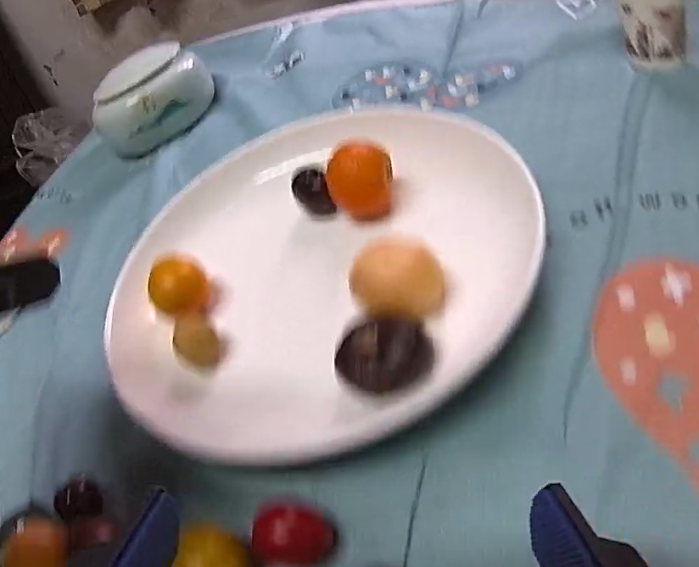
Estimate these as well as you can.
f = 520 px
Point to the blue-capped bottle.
No blue-capped bottle in view, so I can't say.

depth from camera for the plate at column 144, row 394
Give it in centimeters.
25.4 cm.

